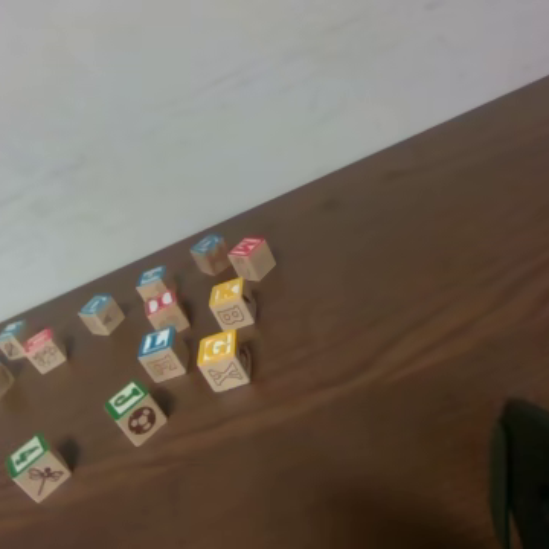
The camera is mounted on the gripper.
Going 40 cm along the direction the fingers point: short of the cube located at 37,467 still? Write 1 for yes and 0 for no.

0

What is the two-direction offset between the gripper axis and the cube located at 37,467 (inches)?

left: 5.6; down: 7.9

